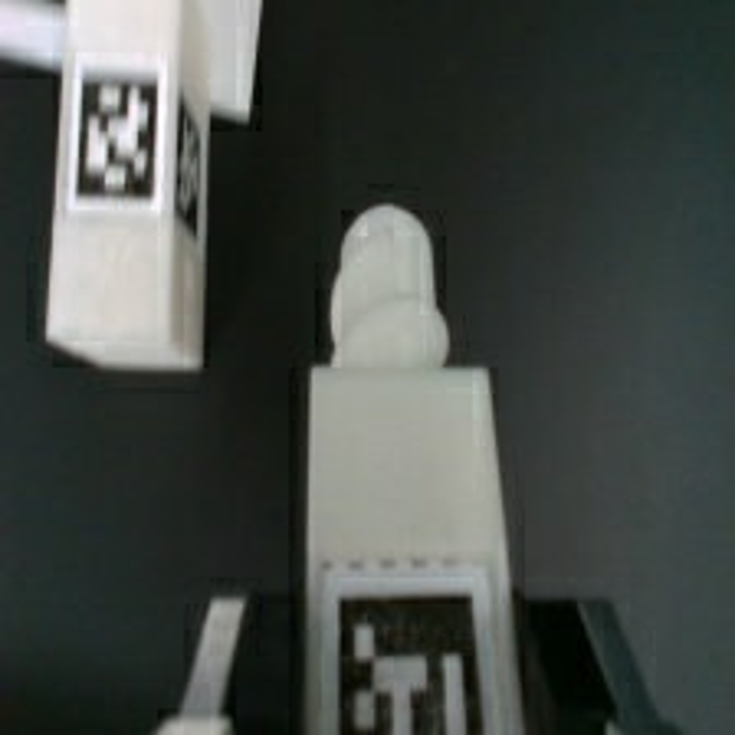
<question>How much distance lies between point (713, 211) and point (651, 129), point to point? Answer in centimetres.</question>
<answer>2.6</answer>
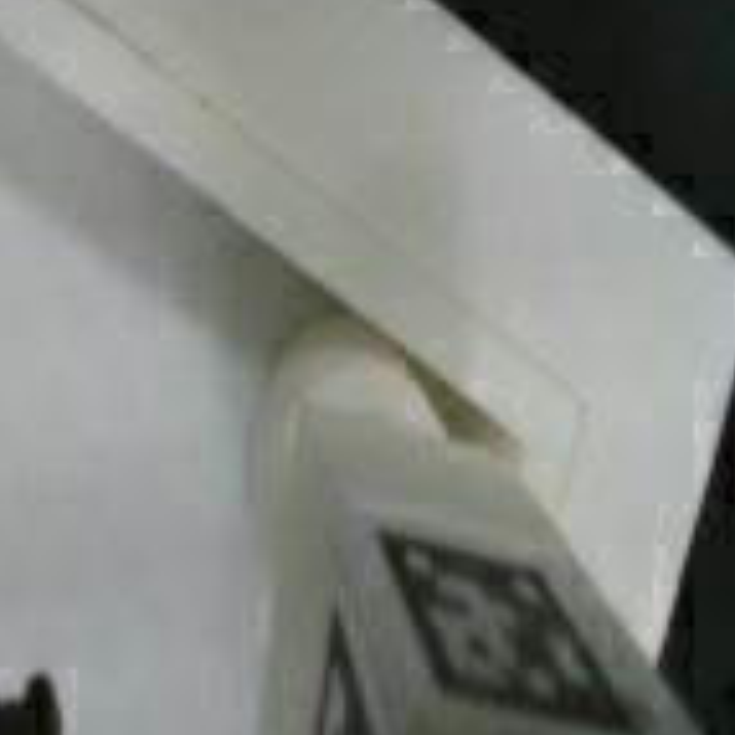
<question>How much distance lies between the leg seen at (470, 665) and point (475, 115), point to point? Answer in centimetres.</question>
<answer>6.1</answer>
